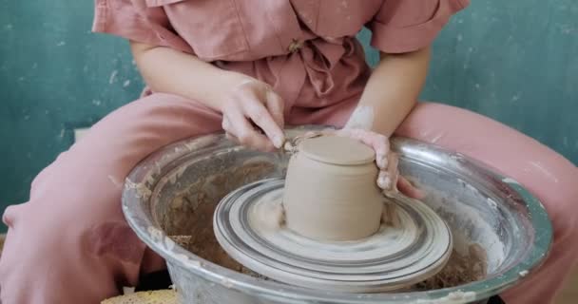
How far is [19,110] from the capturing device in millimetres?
1553

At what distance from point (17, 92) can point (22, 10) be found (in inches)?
8.6

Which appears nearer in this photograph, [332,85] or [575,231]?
[575,231]

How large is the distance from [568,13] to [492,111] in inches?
13.2

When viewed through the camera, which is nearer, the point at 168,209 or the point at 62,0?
the point at 168,209

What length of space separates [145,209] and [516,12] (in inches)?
49.8

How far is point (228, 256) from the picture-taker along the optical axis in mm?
1005

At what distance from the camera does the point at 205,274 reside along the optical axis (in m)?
0.60

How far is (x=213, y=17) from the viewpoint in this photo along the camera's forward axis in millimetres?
1001

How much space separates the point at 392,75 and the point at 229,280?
0.63 m

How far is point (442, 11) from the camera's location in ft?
3.61

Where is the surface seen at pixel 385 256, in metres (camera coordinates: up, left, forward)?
(-0.14, -0.13, 0.77)

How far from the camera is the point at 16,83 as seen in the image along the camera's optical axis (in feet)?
5.01

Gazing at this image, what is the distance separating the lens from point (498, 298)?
87cm

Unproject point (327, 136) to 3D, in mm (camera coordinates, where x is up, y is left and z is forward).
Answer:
(23, -56, 840)

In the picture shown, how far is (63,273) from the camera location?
0.80 m

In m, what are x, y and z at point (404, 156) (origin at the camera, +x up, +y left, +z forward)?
(-0.01, -0.21, 1.03)

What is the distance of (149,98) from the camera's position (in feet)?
3.35

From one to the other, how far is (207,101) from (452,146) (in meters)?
0.44

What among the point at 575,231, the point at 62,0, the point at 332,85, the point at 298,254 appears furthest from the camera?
the point at 62,0

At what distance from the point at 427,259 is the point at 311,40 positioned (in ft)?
1.59

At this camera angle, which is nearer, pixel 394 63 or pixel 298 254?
pixel 298 254

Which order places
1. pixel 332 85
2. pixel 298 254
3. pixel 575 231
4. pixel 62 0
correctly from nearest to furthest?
pixel 298 254, pixel 575 231, pixel 332 85, pixel 62 0
